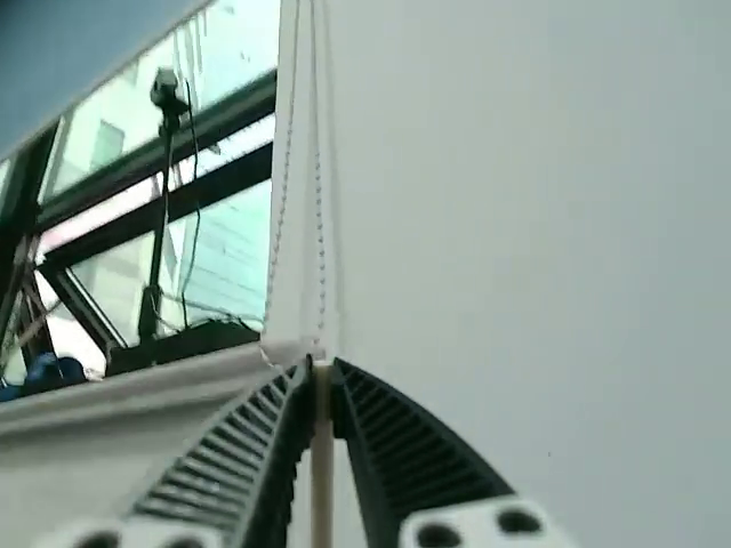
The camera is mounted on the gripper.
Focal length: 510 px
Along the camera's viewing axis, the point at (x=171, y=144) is 40.5 inches out.
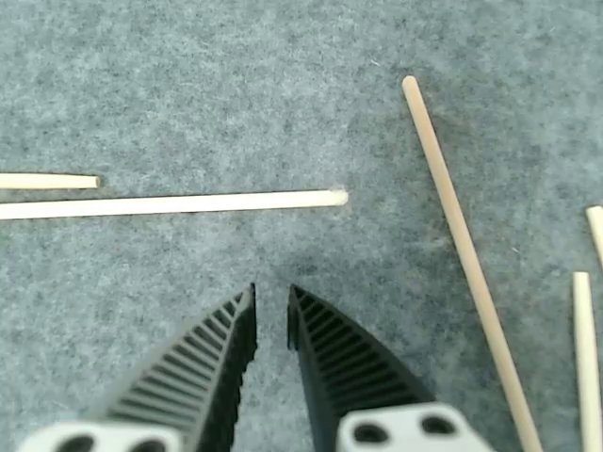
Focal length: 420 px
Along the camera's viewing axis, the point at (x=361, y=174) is 7.2 inches out.
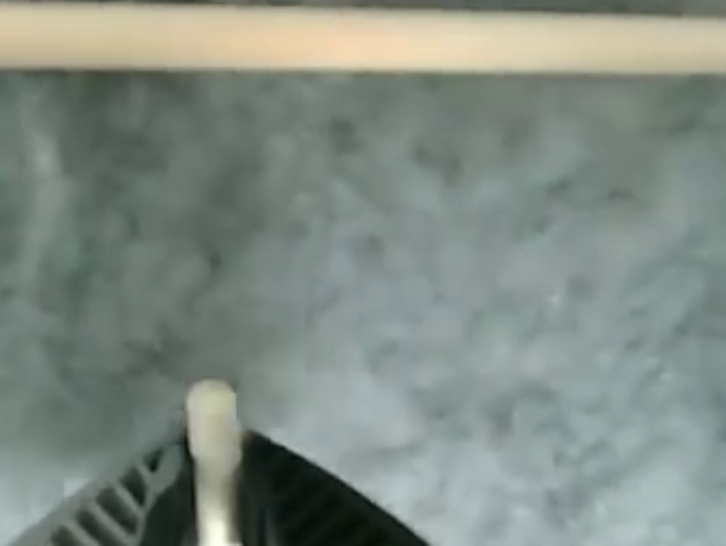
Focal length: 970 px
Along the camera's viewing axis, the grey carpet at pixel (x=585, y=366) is 6.2 inches out.
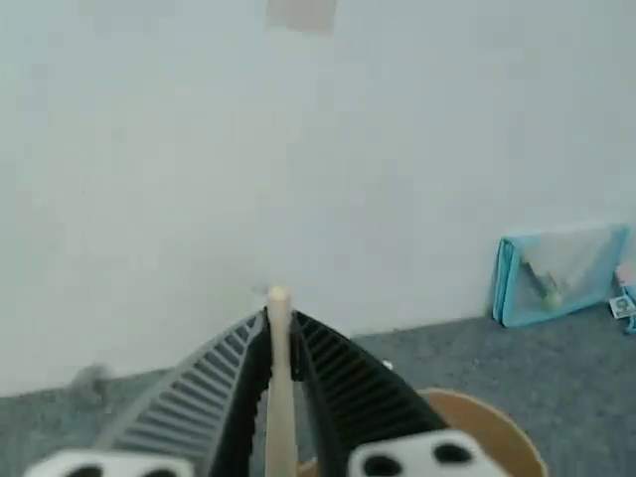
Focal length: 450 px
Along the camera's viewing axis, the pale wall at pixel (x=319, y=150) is 15.7 inches out.
